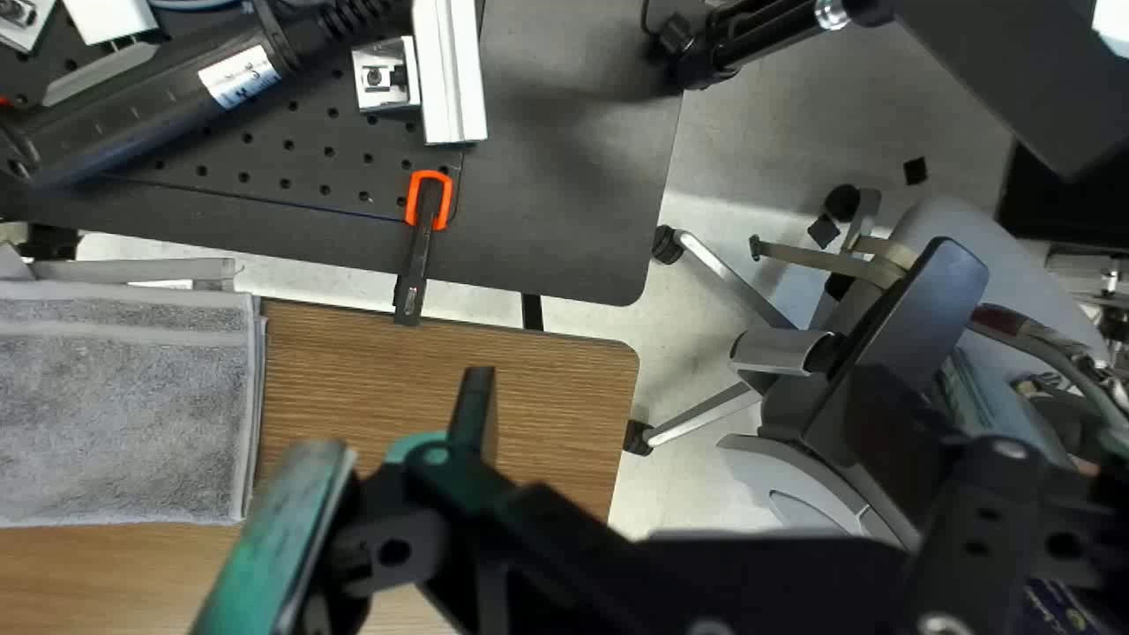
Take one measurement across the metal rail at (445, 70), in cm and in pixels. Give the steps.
Real size ≈ 3.8 cm
Edges: (419, 73), (480, 68)
Size in pixels = sqrt((480 - 419)^2 + (73 - 68)^2) = 61 px
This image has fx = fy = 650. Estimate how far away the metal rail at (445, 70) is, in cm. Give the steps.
Depth = focal length * real size / size in pixels = 650 * 3.8 / 61 = 40.5 cm
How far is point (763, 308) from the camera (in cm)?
113.2
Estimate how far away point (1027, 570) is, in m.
0.081
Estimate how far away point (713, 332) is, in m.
1.280
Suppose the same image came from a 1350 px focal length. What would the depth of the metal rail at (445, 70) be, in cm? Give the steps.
Depth = focal length * real size / size in pixels = 1350 * 3.8 / 61 = 84.1 cm
